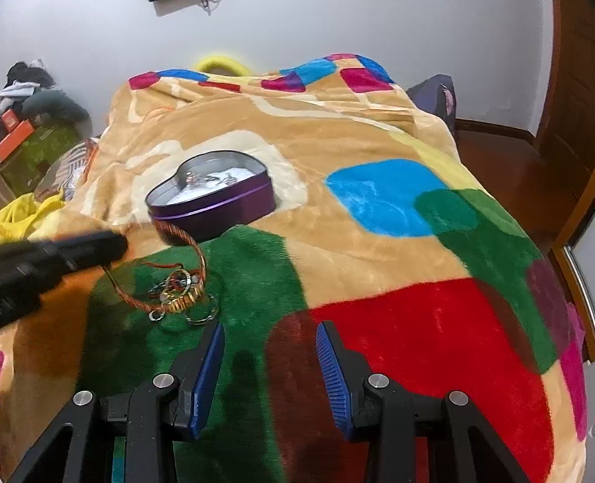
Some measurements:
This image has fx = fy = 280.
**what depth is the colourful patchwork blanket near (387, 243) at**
About 0.174 m from the camera.

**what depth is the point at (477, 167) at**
About 1.203 m from the camera.

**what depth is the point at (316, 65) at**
About 0.628 m from the camera.

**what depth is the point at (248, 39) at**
About 1.091 m from the camera.

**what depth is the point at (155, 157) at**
About 0.313 m from the camera.

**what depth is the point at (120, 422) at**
About 0.053 m from the camera.

